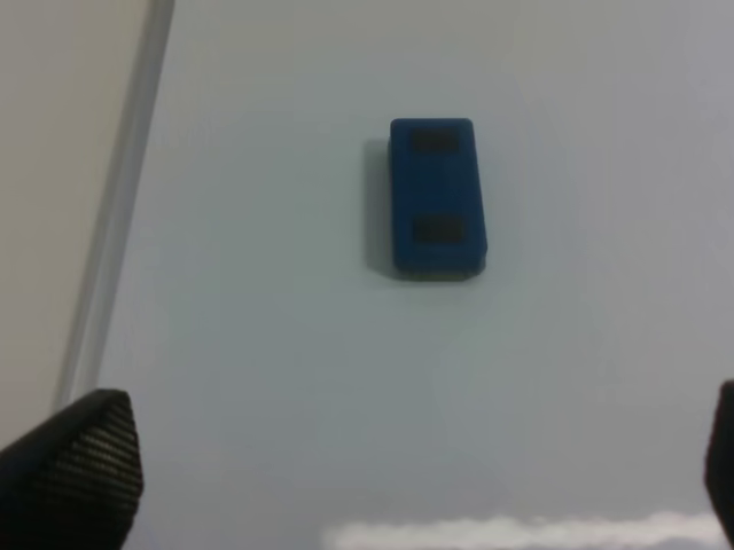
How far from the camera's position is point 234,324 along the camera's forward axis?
0.396m

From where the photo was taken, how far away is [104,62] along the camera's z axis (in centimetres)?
49.3

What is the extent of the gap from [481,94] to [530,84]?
0.036 metres

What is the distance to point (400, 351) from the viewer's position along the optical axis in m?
0.388

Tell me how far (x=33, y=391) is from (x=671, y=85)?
44.3cm

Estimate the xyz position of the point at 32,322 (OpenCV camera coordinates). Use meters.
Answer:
(-0.186, 0.029, 0.393)

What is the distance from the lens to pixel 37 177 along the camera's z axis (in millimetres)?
442

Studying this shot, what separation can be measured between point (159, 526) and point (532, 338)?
21.6 centimetres

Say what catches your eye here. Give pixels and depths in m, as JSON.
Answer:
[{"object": "eraser", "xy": [436, 198], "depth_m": 0.416}]

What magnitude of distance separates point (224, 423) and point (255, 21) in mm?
300

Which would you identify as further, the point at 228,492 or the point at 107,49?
the point at 107,49

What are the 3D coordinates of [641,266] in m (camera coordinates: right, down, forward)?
(0.162, -0.003, 0.412)

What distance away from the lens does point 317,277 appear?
0.410 m

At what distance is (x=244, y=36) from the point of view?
0.502m

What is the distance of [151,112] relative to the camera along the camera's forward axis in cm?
46.8

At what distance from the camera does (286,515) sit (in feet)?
1.118

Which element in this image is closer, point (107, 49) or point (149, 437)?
point (149, 437)
